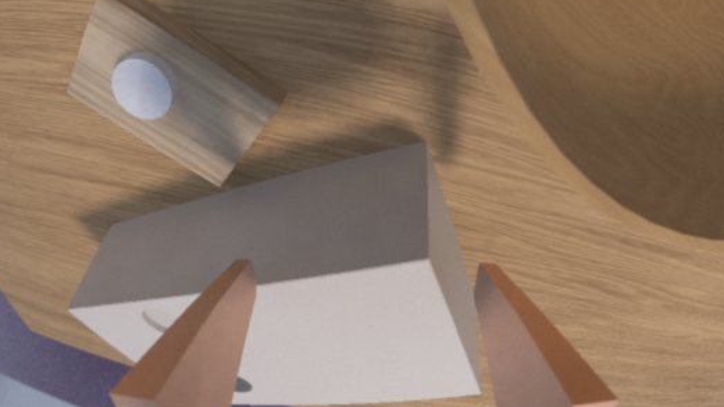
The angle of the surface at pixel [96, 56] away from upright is 90 degrees.
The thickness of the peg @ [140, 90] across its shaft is 2.9 centimetres.
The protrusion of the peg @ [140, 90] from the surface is 0.6 centimetres.
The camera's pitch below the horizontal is 46 degrees.
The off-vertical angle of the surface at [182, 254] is 0 degrees.
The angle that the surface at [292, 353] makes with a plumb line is 90 degrees.
